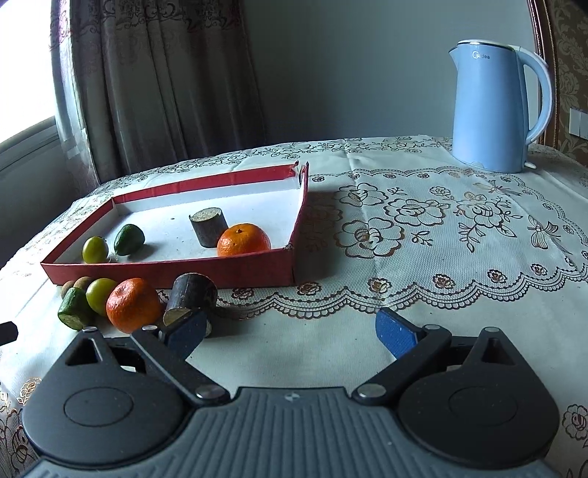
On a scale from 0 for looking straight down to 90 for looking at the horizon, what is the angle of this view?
58°
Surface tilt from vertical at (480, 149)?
9°
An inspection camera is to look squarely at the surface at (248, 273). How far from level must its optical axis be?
5°
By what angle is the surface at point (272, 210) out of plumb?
88°
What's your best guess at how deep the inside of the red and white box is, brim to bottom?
32 mm
